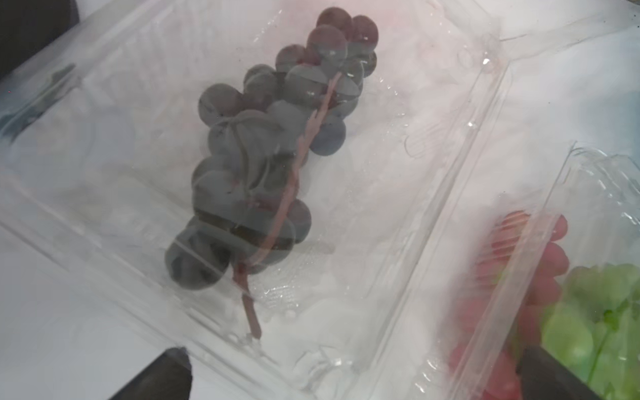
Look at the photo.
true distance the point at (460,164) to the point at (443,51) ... 77 mm.
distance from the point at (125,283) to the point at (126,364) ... 29 mm.
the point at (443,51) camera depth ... 222 mm.
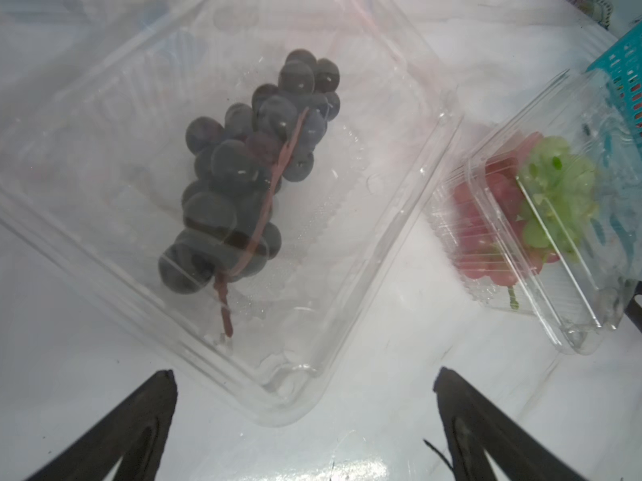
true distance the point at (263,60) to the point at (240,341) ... 165 mm.
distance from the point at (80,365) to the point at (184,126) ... 122 mm.
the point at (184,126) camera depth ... 148 mm.
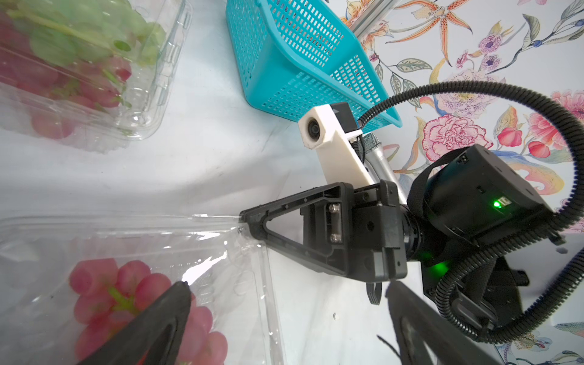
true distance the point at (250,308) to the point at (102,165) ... 157 mm.
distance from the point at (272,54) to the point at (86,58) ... 150 mm.
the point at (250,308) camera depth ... 178 mm.
